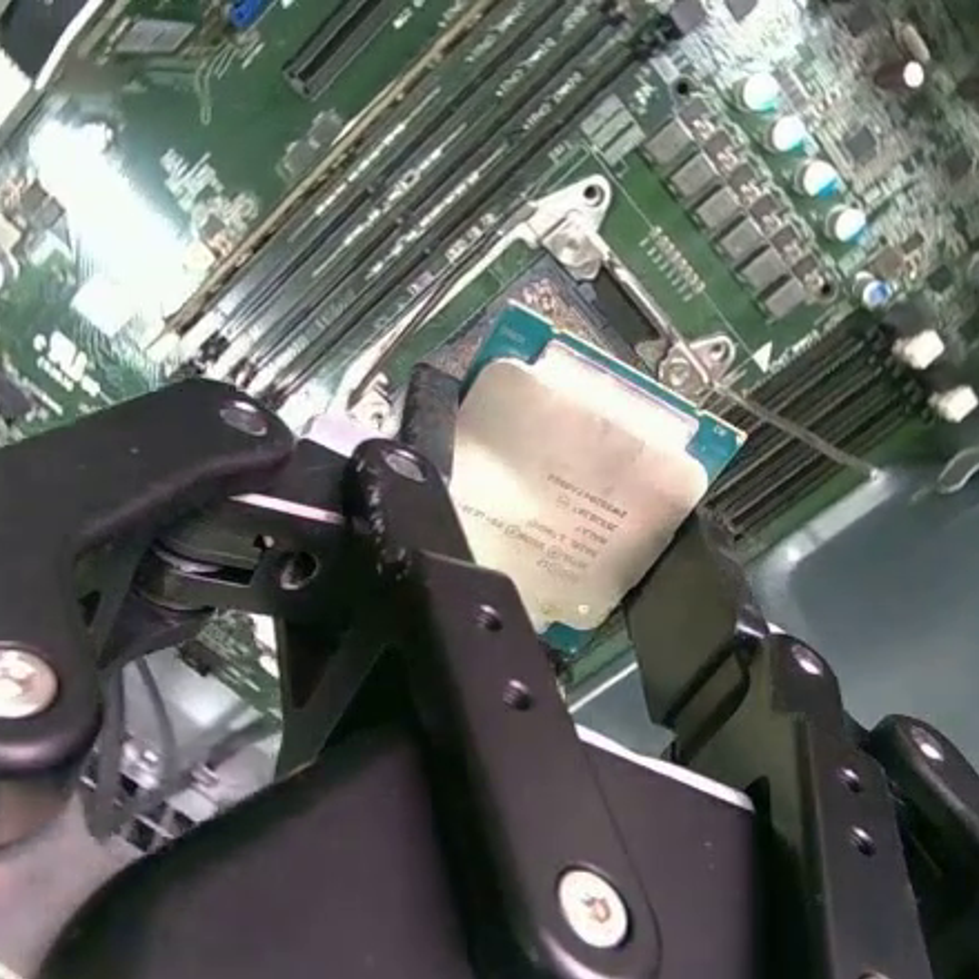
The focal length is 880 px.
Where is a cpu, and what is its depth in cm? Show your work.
Location: (581, 490)
Edges: (457, 426), (664, 548)
Span in the image = √((664 − 457)² + (548 − 426)²) = 240 px
Physical span ≈ 4.1 cm
Depth = focal length × physical span / span in the image = 880 × 4.1 / 240 = 15.0 cm
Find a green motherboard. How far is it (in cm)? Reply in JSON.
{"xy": [457, 134], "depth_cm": 21.9}
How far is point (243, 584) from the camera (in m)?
0.103
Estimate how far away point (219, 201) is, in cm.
22.6
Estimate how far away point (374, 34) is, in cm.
20.8
